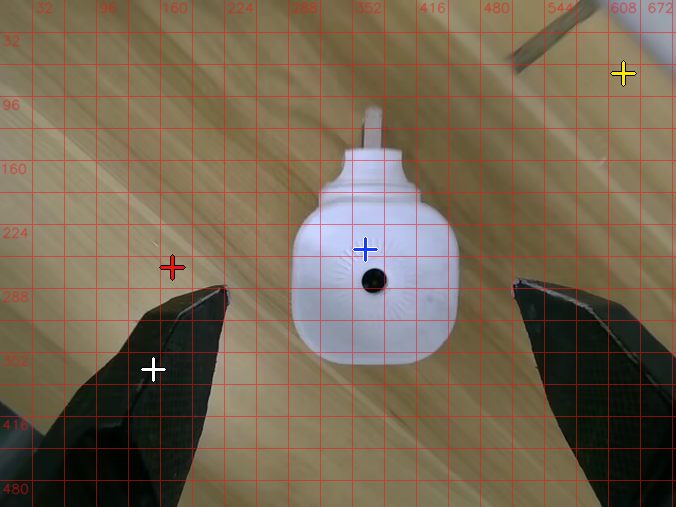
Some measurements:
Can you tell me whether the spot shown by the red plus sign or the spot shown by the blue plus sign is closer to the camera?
The spot shown by the blue plus sign.
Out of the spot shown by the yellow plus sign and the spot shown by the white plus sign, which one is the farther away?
The spot shown by the yellow plus sign.
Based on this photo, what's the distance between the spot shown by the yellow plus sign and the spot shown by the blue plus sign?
127 millimeters.
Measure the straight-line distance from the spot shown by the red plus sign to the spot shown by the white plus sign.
96 millimeters.
